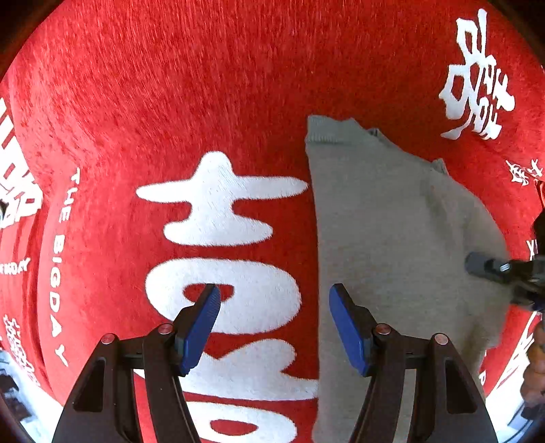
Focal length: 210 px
In this image, the depth of the spot at (x=298, y=229) is roughly 19.5 cm.
The distance between the camera and the spot at (x=348, y=226) comes out to 18.4 cm.
The z-distance from the camera to the grey garment at pixel (x=392, y=245) is 17.2 cm.
Seen from the camera, the spot at (x=347, y=111) lies at a depth of 17.0 cm.
The Euclidean distance from the spot at (x=298, y=229) to the grey garment at pixel (x=392, y=245) measures 9.0 cm.
Measured from the camera, the spot at (x=309, y=75) is 13.5 cm away.
The spot at (x=258, y=230) lies at roughly 19.4 cm from the camera.
